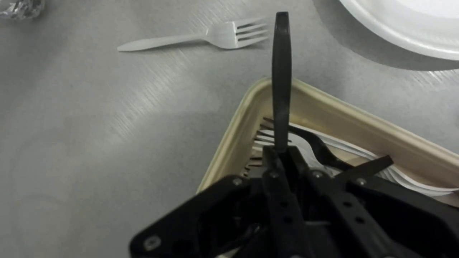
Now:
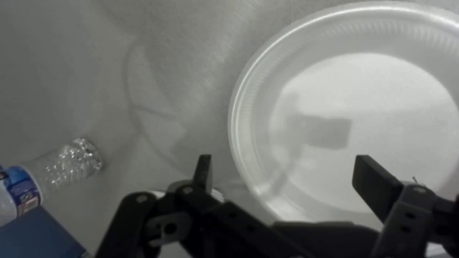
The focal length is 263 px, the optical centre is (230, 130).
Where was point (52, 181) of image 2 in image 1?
out of view
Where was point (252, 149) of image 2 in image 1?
out of view
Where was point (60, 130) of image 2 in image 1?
out of view
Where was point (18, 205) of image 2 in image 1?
out of view
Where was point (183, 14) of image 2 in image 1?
out of view
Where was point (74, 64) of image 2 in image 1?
out of view
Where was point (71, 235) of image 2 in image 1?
out of view
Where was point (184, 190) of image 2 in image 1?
on the gripper
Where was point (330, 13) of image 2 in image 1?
out of view
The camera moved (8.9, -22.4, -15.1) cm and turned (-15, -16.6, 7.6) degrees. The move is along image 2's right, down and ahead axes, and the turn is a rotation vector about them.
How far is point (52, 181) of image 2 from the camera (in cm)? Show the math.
Same point in image 1: out of view, so can't triangulate
Depth ≈ 35.4 cm
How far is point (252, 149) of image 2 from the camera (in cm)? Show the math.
Same point in image 1: out of view, so can't triangulate
Depth ≈ 27.7 cm
